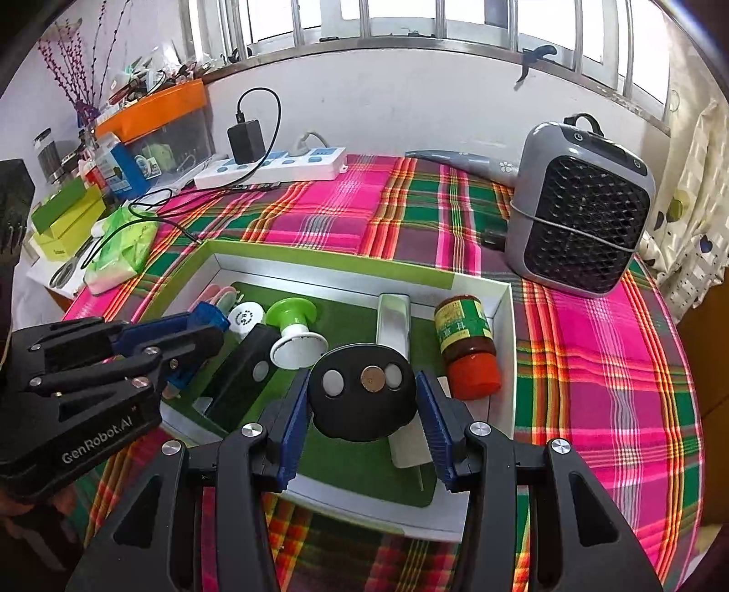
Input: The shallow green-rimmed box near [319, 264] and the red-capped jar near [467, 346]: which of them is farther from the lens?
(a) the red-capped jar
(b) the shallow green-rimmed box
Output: b
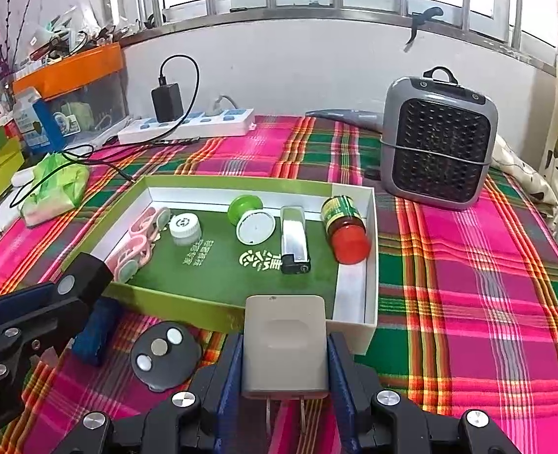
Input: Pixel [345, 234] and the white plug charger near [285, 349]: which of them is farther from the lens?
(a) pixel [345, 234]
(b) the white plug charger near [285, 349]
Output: a
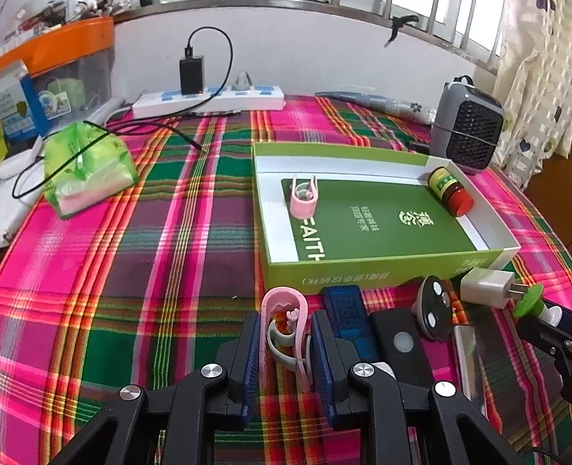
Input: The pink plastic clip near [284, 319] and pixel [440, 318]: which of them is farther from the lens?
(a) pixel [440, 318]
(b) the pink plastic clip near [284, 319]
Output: a
